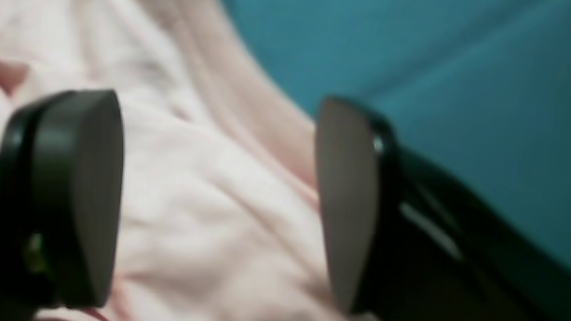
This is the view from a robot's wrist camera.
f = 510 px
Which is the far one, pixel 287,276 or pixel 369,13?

pixel 369,13

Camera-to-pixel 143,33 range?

22.6 cm

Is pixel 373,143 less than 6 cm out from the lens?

no

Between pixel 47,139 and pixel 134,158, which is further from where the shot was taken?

pixel 134,158

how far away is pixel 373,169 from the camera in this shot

8.8 cm

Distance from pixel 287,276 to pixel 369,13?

11.3 cm

